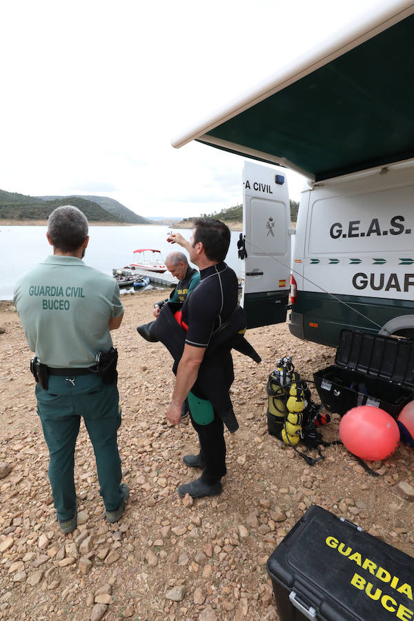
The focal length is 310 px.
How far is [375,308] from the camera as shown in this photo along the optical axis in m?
3.58

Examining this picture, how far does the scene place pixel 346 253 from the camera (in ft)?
12.4

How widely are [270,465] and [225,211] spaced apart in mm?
18358

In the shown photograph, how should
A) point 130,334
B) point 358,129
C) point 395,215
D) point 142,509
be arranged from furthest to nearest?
point 130,334, point 395,215, point 358,129, point 142,509

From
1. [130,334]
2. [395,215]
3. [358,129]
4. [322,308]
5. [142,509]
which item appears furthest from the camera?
[130,334]

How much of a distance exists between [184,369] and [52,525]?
1556mm

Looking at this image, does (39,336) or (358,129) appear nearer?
(39,336)

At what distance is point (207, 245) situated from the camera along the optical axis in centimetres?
189

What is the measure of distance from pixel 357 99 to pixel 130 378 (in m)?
4.05

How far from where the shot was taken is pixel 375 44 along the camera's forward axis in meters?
1.60

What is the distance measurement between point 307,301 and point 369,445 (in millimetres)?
2100

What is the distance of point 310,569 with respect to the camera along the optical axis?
1344mm

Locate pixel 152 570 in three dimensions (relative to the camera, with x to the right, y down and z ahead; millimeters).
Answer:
(-330, 1581, 1862)

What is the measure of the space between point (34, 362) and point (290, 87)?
242 cm

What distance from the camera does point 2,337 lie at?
269 inches

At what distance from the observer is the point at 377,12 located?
4.32 ft

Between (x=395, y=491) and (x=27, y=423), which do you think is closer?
(x=395, y=491)

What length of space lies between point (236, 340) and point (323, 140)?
7.49ft

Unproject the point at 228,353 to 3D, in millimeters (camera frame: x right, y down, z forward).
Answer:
(146, 299, 2123)

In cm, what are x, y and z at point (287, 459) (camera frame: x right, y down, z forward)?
(72, 133, 273)

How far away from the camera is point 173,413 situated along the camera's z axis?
192cm

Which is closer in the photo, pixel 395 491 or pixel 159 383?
pixel 395 491

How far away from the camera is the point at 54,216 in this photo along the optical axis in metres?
1.74
